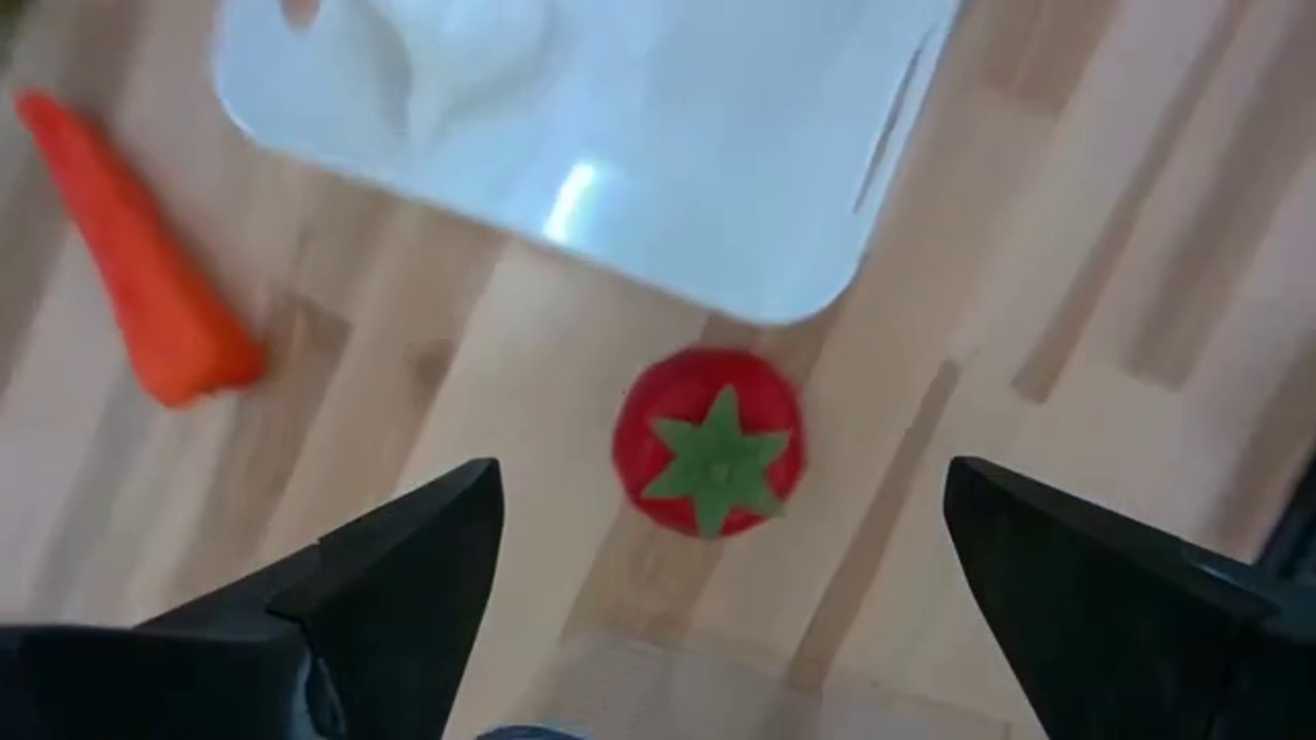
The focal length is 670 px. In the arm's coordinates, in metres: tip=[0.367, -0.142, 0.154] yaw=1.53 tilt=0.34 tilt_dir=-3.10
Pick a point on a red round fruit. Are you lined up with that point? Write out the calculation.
Red round fruit: pixel (712, 440)
Spot straight below the gripper: (707, 435)
Offset right in the picture ≈ 0.001 m
Offset up in the picture ≈ -0.001 m
Picture right, in the arm's axes = (cos(yaw), sin(yaw)) = (cos(1.53), sin(1.53)) = (0.041, 0.999)
Picture up, in the arm's axes = (-sin(yaw), cos(yaw)) = (-0.999, 0.041)
Move = offset right × picture right + offset up × picture up = 0.001 × (0.041, 0.999) + (-0.001) × (-0.999, 0.041) = (0.001, 0.001) m
Goal = tip + move = (0.367, -0.142) + (0.001, 0.001) = (0.368, -0.141) m
Length of the move = √(0.001² + 0.001²) = 0.001 m
Lined up (within 0.02 m)? 0.001 < 0.02, so yes
